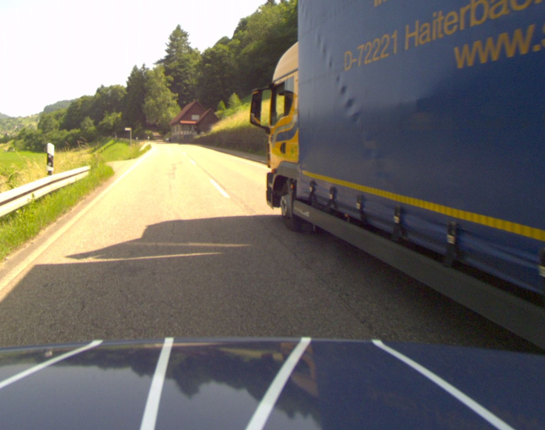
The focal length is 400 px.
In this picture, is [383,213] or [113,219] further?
[113,219]

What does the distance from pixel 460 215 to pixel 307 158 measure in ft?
9.72

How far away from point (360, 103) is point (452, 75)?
3.74 feet

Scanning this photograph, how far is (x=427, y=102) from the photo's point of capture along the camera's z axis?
2941 mm

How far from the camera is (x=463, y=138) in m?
2.65

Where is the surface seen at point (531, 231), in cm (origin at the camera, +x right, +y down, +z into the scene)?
(116, 4, 234)

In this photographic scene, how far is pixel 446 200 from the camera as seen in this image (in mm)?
2854

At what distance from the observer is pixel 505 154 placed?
7.86 ft

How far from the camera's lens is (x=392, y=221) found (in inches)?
138

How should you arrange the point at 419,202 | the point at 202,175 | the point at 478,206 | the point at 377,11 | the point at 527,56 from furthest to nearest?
the point at 202,175 → the point at 377,11 → the point at 419,202 → the point at 478,206 → the point at 527,56

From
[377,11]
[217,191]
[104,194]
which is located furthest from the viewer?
[217,191]

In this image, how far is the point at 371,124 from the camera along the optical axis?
3.63 m

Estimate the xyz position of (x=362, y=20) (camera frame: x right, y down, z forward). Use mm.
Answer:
(755, -1710, 3614)

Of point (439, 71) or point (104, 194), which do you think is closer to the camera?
point (439, 71)

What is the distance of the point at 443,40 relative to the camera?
8.91 ft

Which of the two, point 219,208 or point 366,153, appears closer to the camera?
point 366,153

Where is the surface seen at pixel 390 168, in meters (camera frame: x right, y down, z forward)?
(0.84, -0.38, 3.42)

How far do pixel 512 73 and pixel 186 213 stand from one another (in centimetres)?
696

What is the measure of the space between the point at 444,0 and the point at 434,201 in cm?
126

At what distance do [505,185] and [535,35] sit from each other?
2.43ft

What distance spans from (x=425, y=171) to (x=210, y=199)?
7.78 m

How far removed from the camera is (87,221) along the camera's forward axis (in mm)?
7402

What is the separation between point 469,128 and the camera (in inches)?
102
